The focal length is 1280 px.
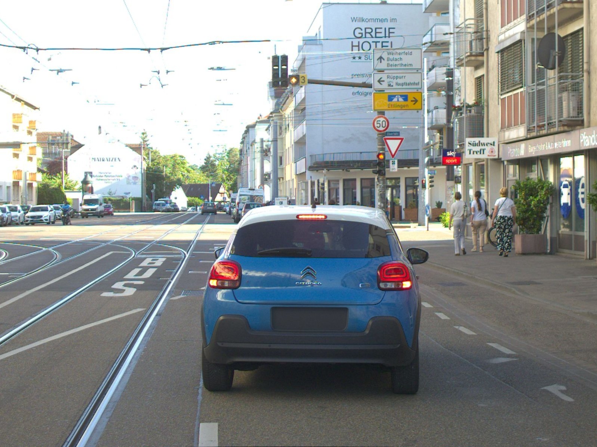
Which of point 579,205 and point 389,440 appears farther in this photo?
point 579,205

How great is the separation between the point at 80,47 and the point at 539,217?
41.2ft

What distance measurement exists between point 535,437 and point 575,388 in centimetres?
231

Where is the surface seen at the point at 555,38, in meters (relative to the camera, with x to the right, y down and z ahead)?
(6.46, -4.62, 32.13)

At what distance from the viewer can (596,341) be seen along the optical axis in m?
14.1

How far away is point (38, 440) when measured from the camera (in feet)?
26.2

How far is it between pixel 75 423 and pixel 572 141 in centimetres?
2241

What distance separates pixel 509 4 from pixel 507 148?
13.9 ft

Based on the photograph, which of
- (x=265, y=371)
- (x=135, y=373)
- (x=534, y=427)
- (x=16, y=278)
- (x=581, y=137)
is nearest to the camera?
(x=534, y=427)

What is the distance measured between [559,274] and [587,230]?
21.3 ft

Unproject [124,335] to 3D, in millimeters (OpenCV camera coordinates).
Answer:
(-1934, 1231, 14166)

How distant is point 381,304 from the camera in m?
9.26

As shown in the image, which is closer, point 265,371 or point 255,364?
point 255,364

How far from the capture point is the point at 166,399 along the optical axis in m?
9.72

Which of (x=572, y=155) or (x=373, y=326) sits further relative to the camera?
(x=572, y=155)

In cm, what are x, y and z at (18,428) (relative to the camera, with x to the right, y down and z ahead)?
(-183, 134, 837)

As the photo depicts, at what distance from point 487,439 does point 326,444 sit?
3.42 feet

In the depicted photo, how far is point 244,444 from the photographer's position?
25.9ft

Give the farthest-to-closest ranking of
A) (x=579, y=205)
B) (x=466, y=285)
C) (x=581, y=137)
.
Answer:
(x=579, y=205) > (x=581, y=137) > (x=466, y=285)

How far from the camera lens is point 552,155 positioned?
32282 mm

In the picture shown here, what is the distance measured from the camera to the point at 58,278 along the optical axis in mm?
24830

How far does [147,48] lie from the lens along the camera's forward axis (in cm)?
3326

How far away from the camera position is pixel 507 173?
3918 centimetres
